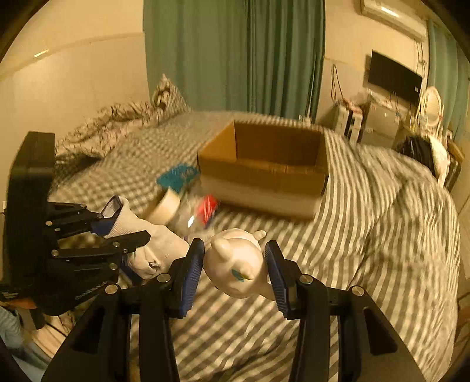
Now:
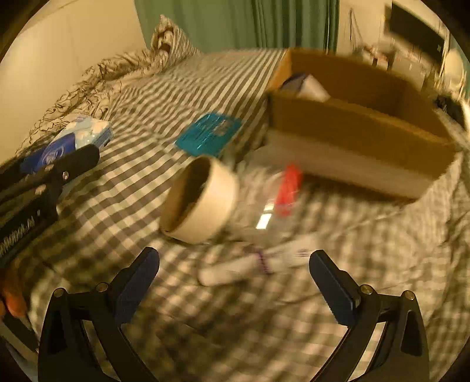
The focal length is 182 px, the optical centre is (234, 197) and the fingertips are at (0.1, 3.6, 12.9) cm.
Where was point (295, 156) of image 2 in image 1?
[213, 190]
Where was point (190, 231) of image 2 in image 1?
[151, 220]
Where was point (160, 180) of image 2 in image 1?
[145, 199]
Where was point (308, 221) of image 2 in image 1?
[219, 227]
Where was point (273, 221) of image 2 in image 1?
[196, 225]
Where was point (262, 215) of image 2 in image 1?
[190, 218]
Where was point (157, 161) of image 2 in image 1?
[144, 188]
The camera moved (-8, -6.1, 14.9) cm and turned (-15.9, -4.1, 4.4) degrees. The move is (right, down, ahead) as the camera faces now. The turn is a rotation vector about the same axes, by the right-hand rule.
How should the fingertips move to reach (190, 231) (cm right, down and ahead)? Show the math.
Same point in image 1: (151, 220)
Lens distortion: small
Corrected for the turn = (151, 220) rotated by (15.9, 4.1, -4.4) degrees = (166, 175)
Parallax in y = 175 − 231 = -56 px
Pixels from centre = 175 − 197 = -22 px
Depth = (focal length × move down − pixels from centre × move ahead) ÷ parallax = (182 × (-6.1) − (-22) × 14.9) ÷ (-56) = (-1110.2 − (-327.8)) ÷ (-56) = -782.4 ÷ (-56) = 14.0 cm
Right of the camera ≈ -3.6 cm
Down from the camera ≈ 2.7 cm
Offset = (right, down, depth) − fingertips = (-3.6, 2.7, 14.0) − (0.1, 3.6, 12.9) = (-3.7, -0.9, 1.1) cm
Between the fingers? maybe
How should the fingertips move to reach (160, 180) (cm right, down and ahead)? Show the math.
Same point in image 1: (145, 199)
Lens distortion: too large to triangulate
Depth ≈ 19.9 cm
Right of the camera ≈ -8.7 cm
Down from the camera ≈ -1.9 cm
Offset = (right, down, depth) − fingertips = (-8.7, -1.9, 19.9) − (0.1, 3.6, 12.9) = (-8.8, -5.5, 7.0) cm
Between the fingers? no
